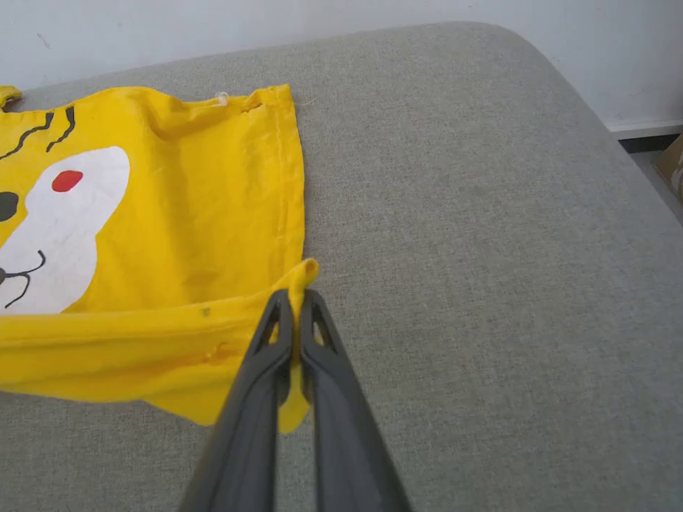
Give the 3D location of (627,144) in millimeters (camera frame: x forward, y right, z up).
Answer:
(720, 545, 215)

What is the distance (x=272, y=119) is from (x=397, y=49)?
0.163 metres

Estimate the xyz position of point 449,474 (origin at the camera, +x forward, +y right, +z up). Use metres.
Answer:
(0.170, 0.050, -0.103)

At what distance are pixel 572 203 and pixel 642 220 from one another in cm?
4.6

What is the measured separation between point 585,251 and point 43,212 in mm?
361

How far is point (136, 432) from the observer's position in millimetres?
168

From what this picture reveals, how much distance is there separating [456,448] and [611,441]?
75 millimetres

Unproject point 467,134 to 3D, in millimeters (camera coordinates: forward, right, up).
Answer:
(275, 94, 91)

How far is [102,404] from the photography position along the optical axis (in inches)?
6.77

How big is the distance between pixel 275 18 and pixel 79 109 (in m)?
0.283

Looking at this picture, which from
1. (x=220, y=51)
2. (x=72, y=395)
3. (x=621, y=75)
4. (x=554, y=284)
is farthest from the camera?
(x=621, y=75)

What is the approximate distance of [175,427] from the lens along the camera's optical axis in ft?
0.558

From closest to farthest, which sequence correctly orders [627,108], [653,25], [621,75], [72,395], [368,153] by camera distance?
1. [72,395]
2. [368,153]
3. [653,25]
4. [621,75]
5. [627,108]

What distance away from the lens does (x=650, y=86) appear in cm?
61.6

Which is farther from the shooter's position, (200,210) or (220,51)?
(220,51)

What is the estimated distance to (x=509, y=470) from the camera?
0.173m

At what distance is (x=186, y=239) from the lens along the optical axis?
20.8 cm

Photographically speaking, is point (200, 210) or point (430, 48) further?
point (430, 48)

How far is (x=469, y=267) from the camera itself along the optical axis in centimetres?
21.6

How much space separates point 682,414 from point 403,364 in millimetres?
139

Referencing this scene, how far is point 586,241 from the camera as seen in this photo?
9.18 inches

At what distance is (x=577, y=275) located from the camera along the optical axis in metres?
0.220
